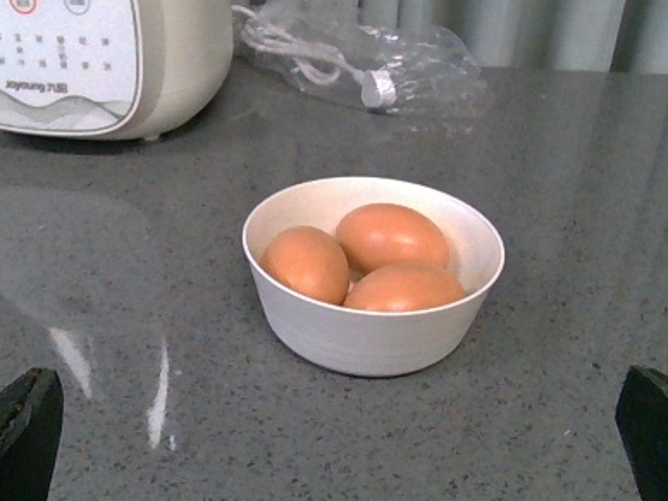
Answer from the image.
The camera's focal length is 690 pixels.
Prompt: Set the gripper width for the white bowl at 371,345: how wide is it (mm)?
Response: 106 millimetres

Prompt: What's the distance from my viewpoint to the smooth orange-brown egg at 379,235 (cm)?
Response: 33.3 centimetres

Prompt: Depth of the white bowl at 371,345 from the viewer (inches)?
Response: 11.0 inches

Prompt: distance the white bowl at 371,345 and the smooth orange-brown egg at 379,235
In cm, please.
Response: 7.2 centimetres

